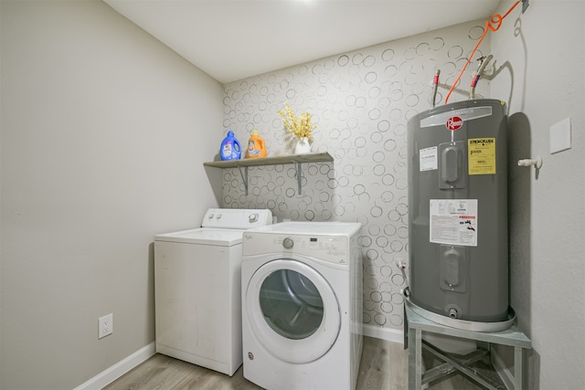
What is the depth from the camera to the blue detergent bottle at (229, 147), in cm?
222.9
